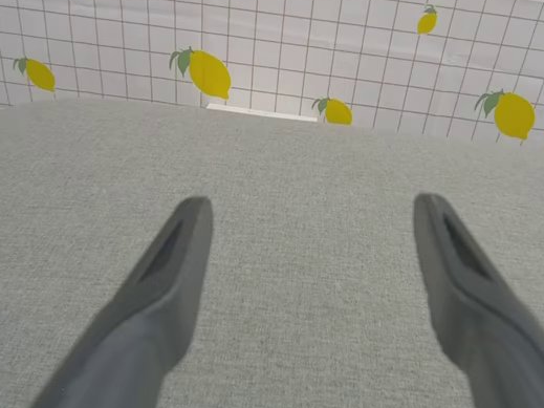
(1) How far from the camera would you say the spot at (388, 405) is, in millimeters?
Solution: approx. 224 millimeters
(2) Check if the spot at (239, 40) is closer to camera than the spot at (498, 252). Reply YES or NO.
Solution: NO
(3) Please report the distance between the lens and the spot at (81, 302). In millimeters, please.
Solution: approx. 263 millimeters
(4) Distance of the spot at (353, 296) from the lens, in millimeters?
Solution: approx. 273 millimeters
